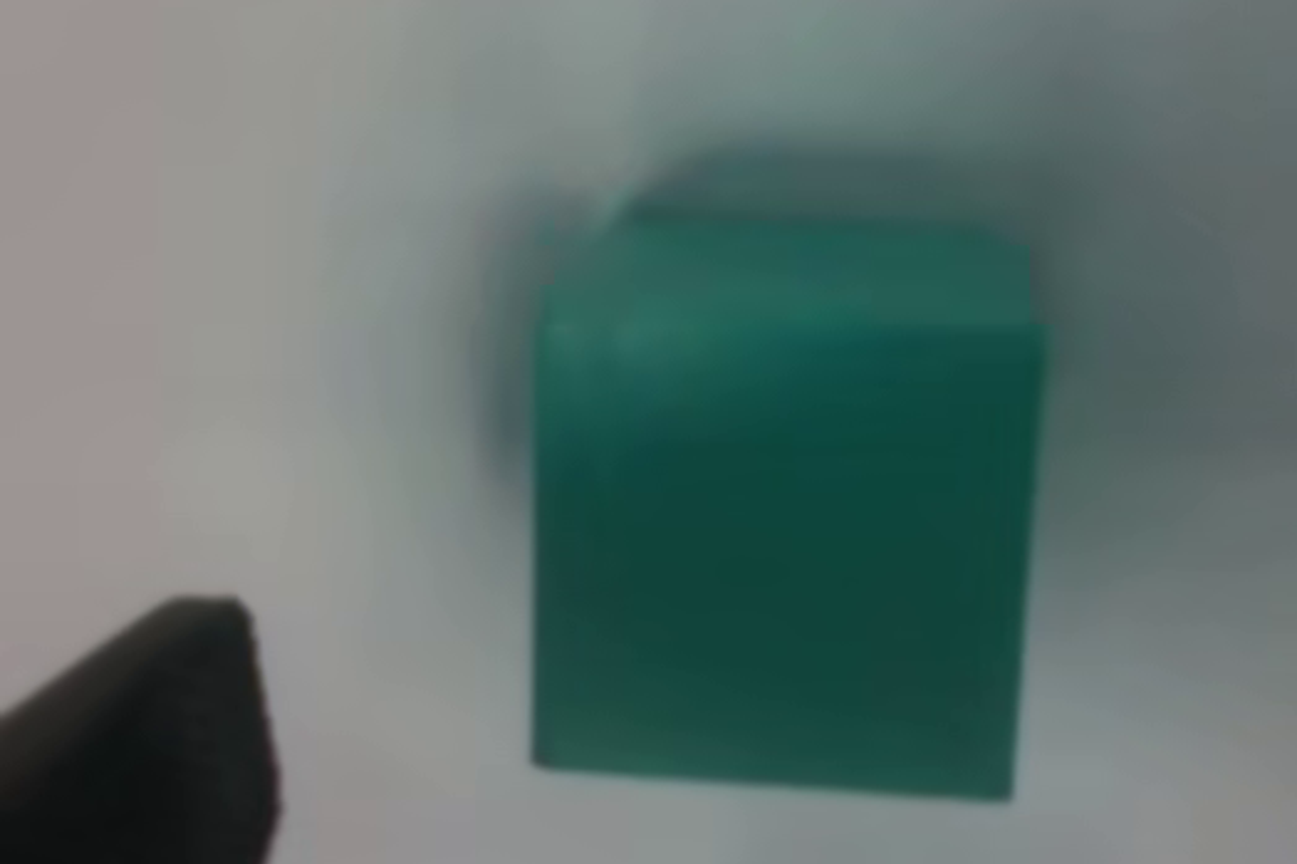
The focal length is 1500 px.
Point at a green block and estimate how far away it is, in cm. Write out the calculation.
Pixel: (788, 407)
Edge pixels: (537, 482), (1028, 516)
Size in the image = √((1028 − 537)² + (516 − 482)²) = 492 px
Actual size ≈ 4.0 cm
Depth = focal length × actual size ÷ size in the image = 1500 × 4.0 ÷ 492 = 12.2 cm
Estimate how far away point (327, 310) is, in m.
0.150
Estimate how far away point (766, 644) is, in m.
0.125
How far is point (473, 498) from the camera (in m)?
0.154
